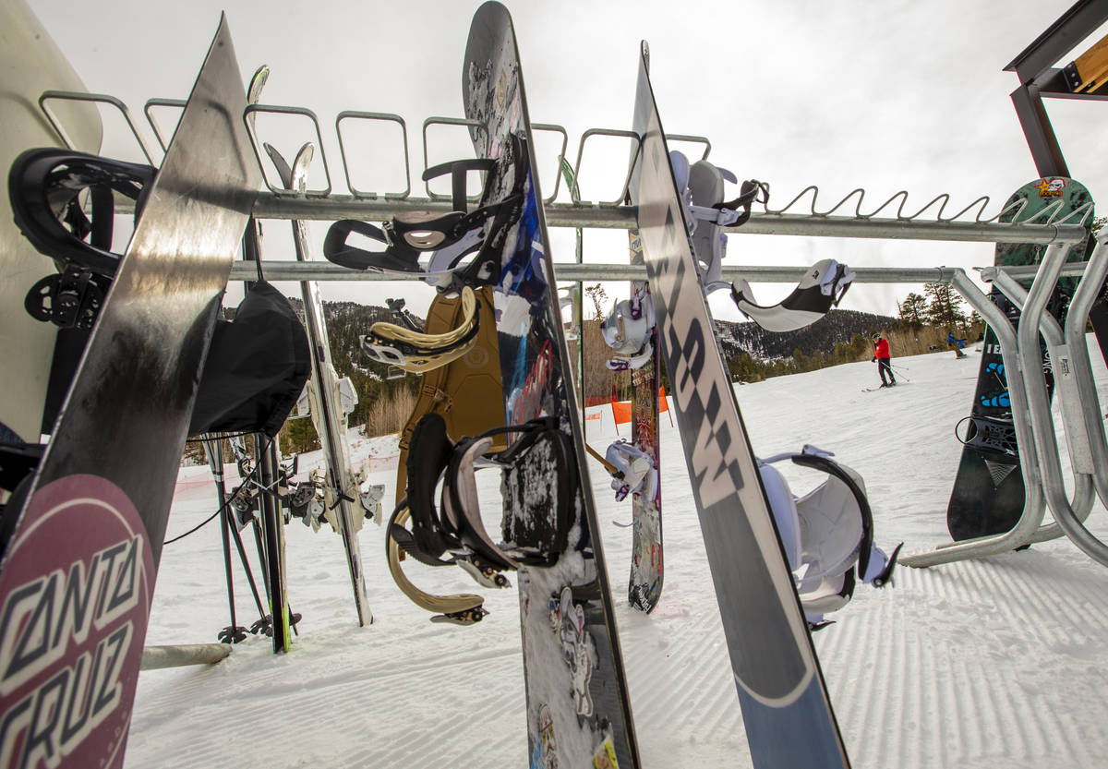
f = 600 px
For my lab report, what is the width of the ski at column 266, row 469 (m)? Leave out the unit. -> 0.1
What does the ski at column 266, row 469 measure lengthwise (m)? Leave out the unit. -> 1.6
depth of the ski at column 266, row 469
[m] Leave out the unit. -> 1.7
